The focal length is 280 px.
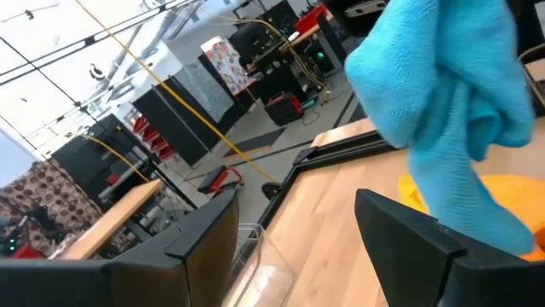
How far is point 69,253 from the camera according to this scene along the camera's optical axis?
180.7cm

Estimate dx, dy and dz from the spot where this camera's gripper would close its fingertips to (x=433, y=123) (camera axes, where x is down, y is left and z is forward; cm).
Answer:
(-3.4, -6.0, 1.2)

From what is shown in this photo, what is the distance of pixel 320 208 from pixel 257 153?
3188 mm

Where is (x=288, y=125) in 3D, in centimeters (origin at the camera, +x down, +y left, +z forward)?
(-42.4, -19.1, 385.3)

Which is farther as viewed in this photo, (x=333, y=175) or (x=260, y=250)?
(x=333, y=175)

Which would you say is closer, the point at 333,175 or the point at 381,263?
the point at 381,263

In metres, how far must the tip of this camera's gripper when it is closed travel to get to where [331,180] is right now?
0.523

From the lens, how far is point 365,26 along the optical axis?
24.6 centimetres

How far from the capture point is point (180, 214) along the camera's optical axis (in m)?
3.157

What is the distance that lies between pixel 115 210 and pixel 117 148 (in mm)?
597

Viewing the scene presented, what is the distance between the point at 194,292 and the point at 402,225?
0.057 metres

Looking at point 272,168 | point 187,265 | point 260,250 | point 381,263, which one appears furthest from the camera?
point 272,168

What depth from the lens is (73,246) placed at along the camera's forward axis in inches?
76.07

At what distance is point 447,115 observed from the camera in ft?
0.400

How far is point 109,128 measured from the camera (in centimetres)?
236.1

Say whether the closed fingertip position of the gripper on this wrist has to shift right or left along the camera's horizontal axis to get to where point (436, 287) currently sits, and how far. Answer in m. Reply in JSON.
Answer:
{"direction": "right", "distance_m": 0.027}

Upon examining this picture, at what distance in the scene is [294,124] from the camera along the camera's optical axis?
376.5 cm

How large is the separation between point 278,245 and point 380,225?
1.626 ft

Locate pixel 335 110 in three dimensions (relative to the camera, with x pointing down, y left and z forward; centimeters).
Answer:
(-53.8, -71.3, 324.6)

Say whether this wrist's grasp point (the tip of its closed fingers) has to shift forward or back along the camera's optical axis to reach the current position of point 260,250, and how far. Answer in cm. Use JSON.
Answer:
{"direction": "forward", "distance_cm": 30.9}

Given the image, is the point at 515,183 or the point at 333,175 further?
the point at 333,175

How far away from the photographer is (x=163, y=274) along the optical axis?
5.0 cm

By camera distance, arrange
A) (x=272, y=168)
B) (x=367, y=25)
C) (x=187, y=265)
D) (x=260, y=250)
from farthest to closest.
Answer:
1. (x=272, y=168)
2. (x=260, y=250)
3. (x=367, y=25)
4. (x=187, y=265)

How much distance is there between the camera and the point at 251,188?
9.599 feet

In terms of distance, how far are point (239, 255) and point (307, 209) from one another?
0.569 ft

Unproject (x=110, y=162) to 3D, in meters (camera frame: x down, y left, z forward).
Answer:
(0.053, 1.406, 2.344)

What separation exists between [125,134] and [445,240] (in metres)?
2.752
